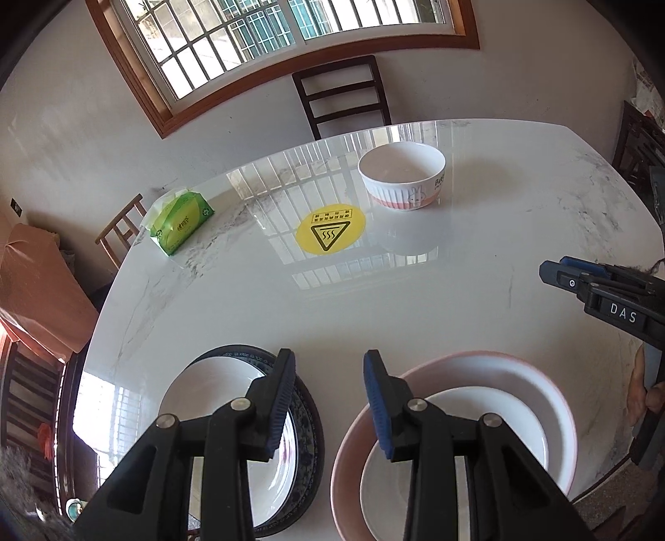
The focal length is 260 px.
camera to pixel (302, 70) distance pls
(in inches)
28.9 inches.
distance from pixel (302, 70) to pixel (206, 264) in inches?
35.4 inches.
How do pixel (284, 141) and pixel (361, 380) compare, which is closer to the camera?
Pixel (361, 380).
